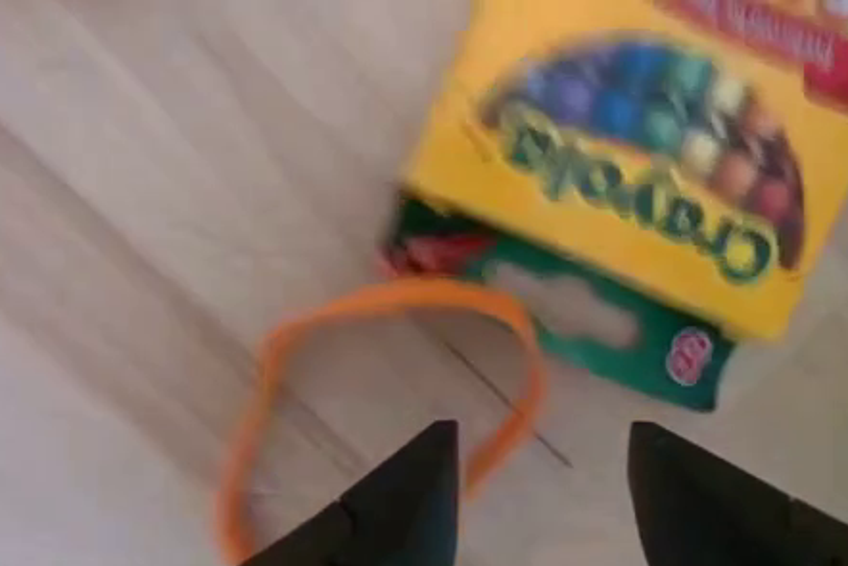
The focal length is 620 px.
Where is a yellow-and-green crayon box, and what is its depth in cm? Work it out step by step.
Position in the image: (653, 133)
Endpoints: (455, 60), (836, 218)
Apparent size = sqrt((836 - 455)^2 + (218 - 60)^2) = 412 px
Physical size: about 7.0 cm
Depth = focal length * physical size / apparent size = 620 * 7.0 / 412 = 10.5 cm
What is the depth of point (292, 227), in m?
0.106
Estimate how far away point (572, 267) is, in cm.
10.8
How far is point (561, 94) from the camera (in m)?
0.097
